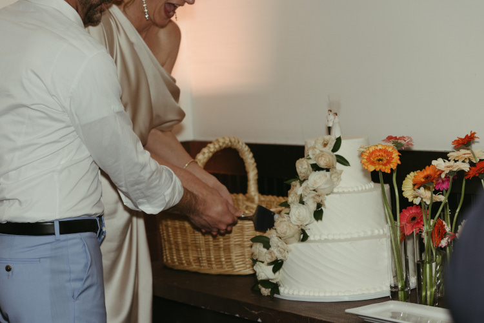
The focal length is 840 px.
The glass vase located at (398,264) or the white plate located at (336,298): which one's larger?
The white plate

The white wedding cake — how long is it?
0.41m

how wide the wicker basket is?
0.37m

